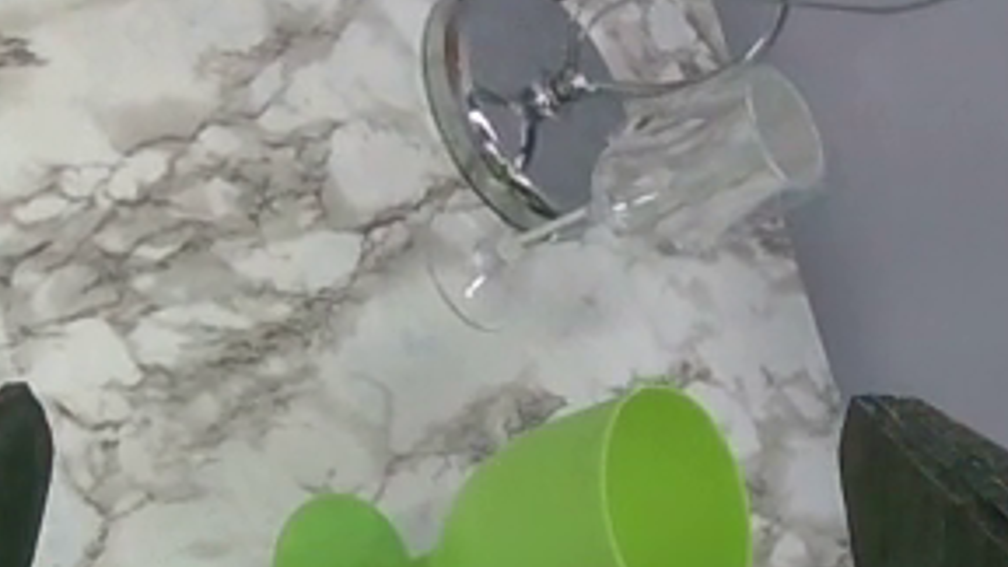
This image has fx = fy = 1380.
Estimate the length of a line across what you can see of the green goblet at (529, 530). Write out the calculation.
Physical span ≈ 18.5 cm
Edge pixels: (276, 564), (747, 501)
Span in the image = √((747 − 276)² + (564 − 501)²) = 475 px
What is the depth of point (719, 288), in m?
0.85
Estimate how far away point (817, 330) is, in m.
0.96
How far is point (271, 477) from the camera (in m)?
0.54
